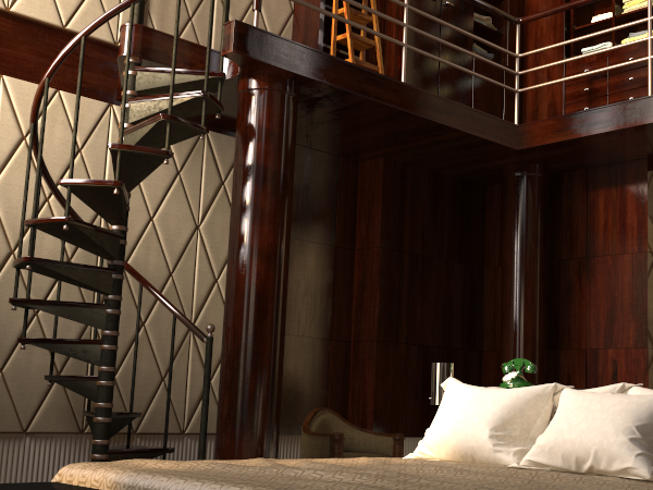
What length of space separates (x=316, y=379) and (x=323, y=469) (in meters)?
3.68

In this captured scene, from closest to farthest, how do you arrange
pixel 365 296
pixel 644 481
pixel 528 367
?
pixel 644 481, pixel 528 367, pixel 365 296

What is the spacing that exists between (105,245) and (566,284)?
3.21m

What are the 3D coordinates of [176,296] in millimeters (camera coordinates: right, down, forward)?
(-838, 292, 5546)

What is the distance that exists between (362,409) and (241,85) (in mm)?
2314

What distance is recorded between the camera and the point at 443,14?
21.7 ft

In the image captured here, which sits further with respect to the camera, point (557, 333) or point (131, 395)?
point (557, 333)

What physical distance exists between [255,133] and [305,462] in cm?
236

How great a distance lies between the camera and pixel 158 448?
15.8 feet

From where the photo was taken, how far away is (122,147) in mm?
4342

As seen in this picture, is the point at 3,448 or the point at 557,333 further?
the point at 557,333

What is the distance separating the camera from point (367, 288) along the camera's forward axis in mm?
6324

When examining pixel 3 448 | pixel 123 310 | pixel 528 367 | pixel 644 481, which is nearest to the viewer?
pixel 644 481

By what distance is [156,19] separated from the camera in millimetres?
5629

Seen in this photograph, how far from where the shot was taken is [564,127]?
579 centimetres

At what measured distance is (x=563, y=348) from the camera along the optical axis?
6.34m

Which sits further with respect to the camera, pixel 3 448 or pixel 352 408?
pixel 352 408

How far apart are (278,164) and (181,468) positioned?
2441 millimetres

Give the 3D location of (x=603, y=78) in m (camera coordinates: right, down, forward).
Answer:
(1.92, -1.16, 6.58)

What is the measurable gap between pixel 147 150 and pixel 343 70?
4.12ft

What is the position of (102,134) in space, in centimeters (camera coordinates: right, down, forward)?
(-120, -60, 535)

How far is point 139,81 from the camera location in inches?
190

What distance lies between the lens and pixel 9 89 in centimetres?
503
